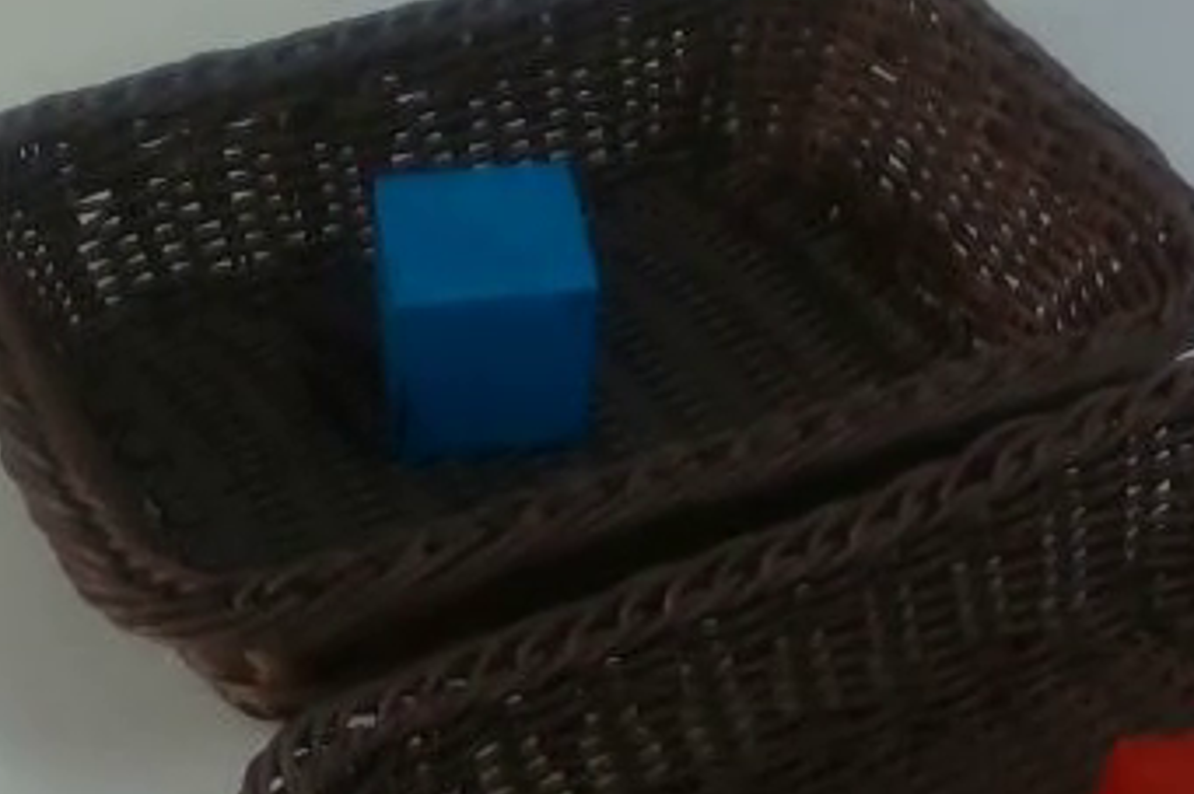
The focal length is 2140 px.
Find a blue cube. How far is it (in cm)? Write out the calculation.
Position in the image: (484, 309)
Endpoints: (480, 165), (498, 455)
Size in pixels = √((498 - 480)² + (455 - 165)²) = 291 px
Actual size ≈ 7.1 cm
Distance = focal length · actual size / size in pixels = 2140 · 7.1 / 291 = 52.2 cm
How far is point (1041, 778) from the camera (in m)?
0.481
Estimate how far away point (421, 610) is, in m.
0.453
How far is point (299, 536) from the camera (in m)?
0.527
